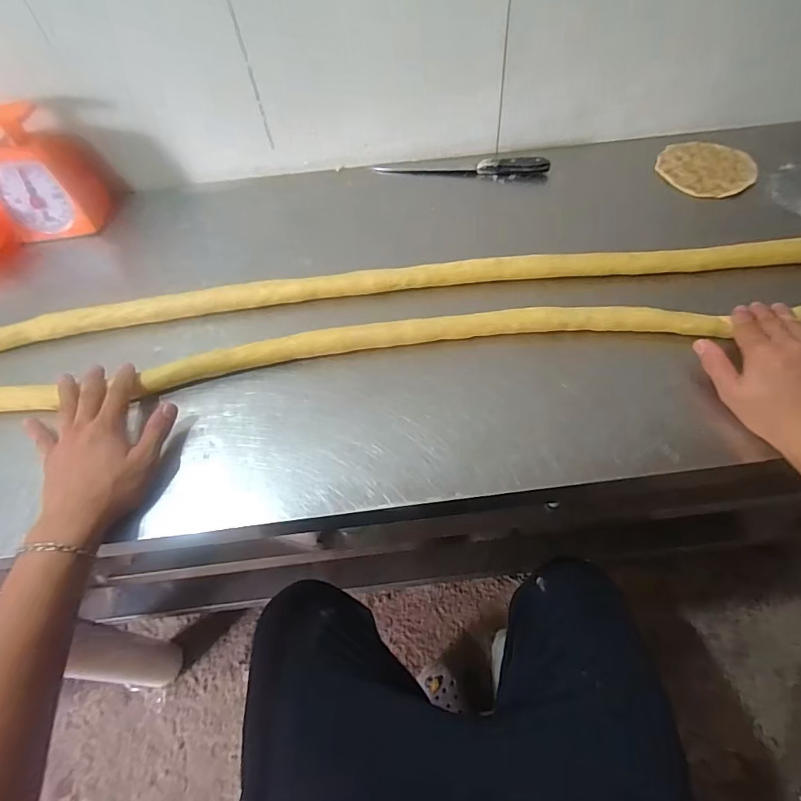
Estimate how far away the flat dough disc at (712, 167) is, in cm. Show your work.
Opposite edges: (654, 167), (757, 174)
True size ~ 16.0 cm
Apparent size = sqrt((757 - 654)**2 + (174 - 167)**2) = 103 px
Focal length ~ 470 px
Depth = focal length * true size / apparent size = 470 * 16.0 / 103 = 73.0 cm
